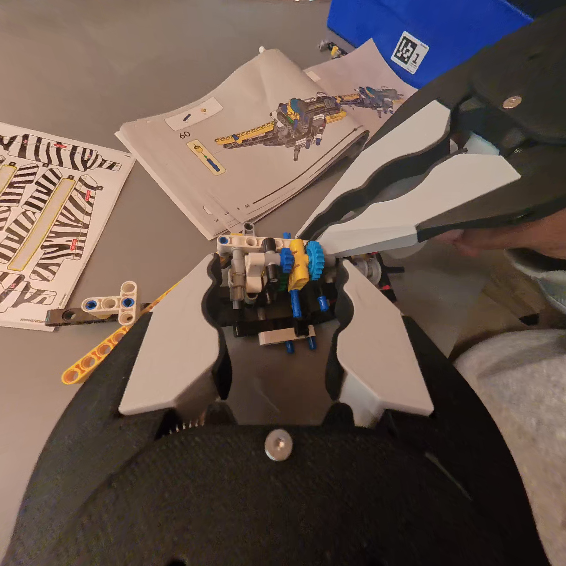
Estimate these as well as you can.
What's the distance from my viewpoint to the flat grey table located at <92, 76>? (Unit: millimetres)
214 mm
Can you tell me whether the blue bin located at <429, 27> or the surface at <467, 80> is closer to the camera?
the surface at <467, 80>
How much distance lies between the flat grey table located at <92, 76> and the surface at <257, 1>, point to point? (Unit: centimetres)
28.0 cm
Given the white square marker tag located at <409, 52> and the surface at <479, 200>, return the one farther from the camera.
the white square marker tag located at <409, 52>
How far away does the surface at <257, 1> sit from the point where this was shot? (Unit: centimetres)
33.6 cm
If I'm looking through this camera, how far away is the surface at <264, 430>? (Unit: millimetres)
53 mm
